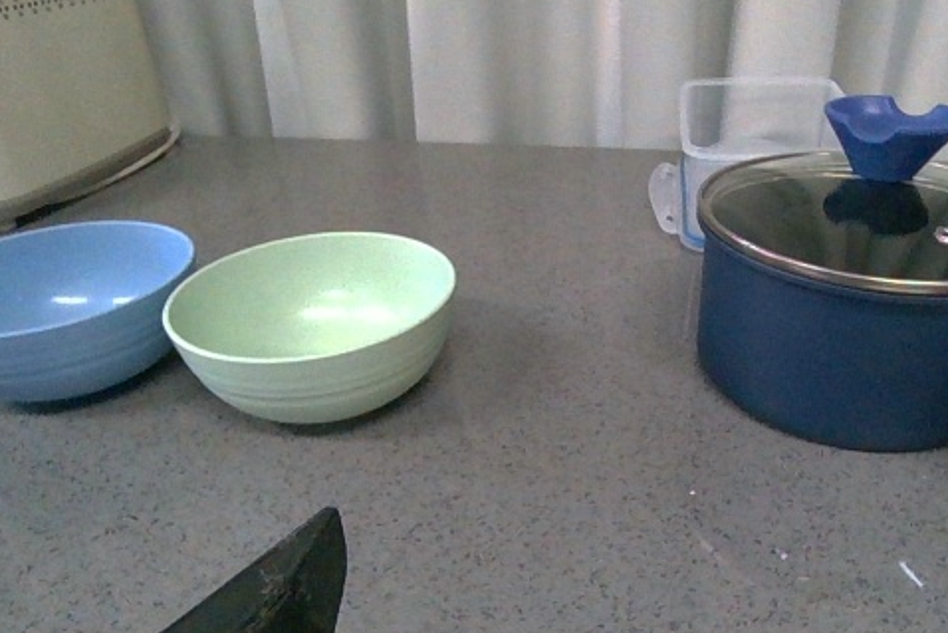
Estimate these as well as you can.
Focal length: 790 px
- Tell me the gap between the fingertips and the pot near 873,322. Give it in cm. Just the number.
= 25.6
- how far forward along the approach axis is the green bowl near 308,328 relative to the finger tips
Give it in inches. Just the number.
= 12.3
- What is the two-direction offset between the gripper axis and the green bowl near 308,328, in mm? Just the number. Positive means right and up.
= [-166, -139]
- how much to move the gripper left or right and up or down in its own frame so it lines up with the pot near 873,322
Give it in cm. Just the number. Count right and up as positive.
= [10.9, -8.4]
